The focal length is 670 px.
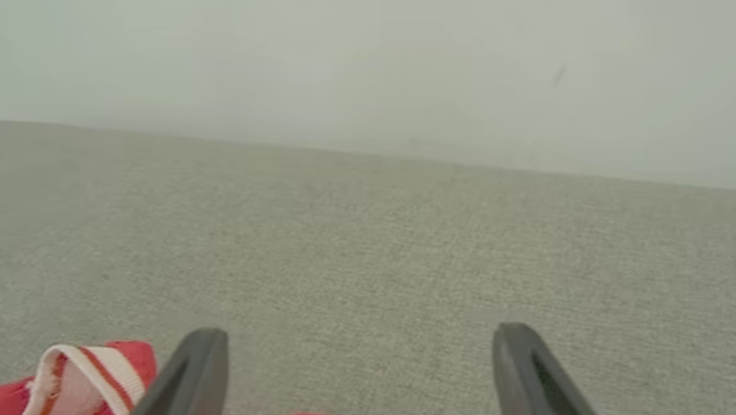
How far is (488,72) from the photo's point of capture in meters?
0.544

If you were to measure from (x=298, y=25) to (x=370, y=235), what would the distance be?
0.298 m

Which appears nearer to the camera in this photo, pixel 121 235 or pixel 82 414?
pixel 82 414

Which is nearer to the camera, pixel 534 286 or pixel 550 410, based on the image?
pixel 550 410

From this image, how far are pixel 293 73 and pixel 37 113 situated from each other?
344mm

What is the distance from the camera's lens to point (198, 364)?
0.325 ft

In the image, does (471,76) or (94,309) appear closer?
(94,309)

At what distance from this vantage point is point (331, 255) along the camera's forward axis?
13.35 inches

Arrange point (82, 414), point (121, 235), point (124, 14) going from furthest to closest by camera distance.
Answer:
point (124, 14) → point (121, 235) → point (82, 414)

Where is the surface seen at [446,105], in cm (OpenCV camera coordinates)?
(6.5, -8.4, 57.2)

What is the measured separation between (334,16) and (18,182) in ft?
0.902

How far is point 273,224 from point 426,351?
138 mm

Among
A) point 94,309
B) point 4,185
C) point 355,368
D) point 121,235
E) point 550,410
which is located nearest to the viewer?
point 550,410

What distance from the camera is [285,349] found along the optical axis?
281 mm

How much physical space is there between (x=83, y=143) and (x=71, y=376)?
357mm

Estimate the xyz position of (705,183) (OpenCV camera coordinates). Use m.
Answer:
(0.260, -0.019, 0.514)

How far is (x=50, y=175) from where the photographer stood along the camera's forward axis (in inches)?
18.27

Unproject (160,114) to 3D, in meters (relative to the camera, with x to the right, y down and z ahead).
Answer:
(-0.210, -0.092, 0.702)

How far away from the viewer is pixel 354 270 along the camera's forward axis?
0.324 meters

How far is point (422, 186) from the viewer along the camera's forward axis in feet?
1.307

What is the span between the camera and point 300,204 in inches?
15.37

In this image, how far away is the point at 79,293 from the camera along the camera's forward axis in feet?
1.095

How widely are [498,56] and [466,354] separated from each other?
0.328m
